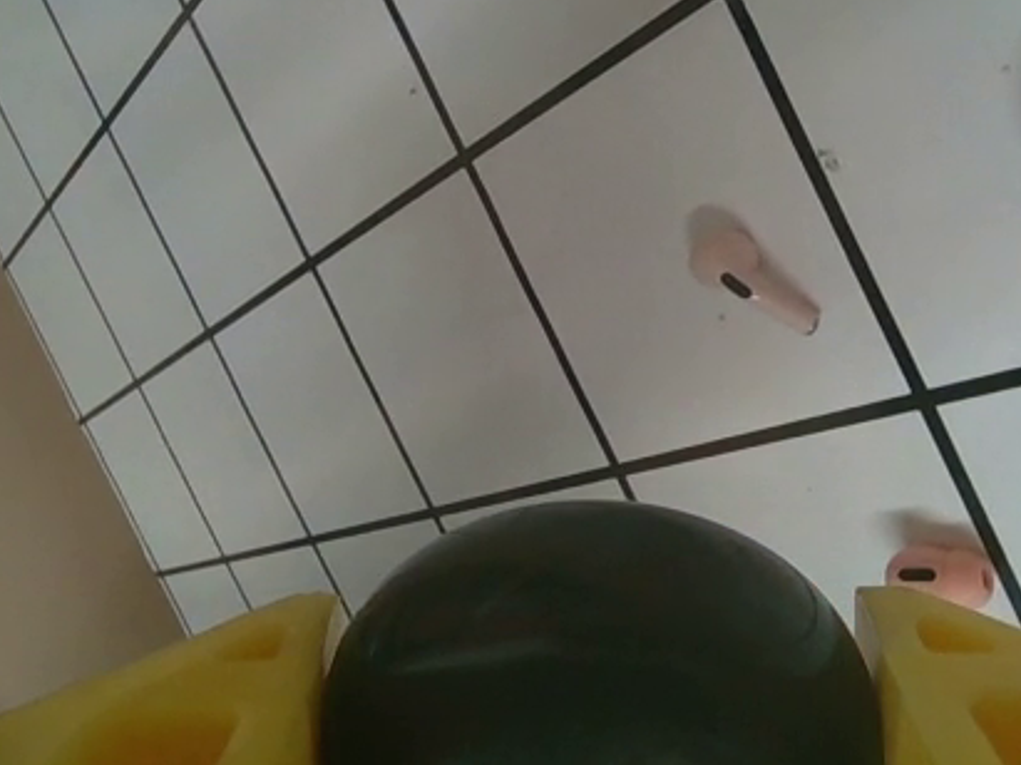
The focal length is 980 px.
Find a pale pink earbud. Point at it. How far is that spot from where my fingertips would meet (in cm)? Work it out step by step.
Where the fingertips would meet: at (599, 650), depth ≈ 9.3 cm
Pale pink earbud: at (724, 259), depth ≈ 22.5 cm
Ahead = object depth - fingertip depth = 22.5 - 9.3 = 13.2 cm
Right of the fingertips ≈ 3.1 cm
Down from the fingertips ≈ -4.1 cm
Total distance = sqrt(ahead^2 + right^2 + down^2) = sqrt(13.2^2 + 3.1^2 + (-4.1)^2) = 14.2 cm
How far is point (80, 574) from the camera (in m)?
0.598
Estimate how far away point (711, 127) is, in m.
0.225
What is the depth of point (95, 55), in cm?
40.7
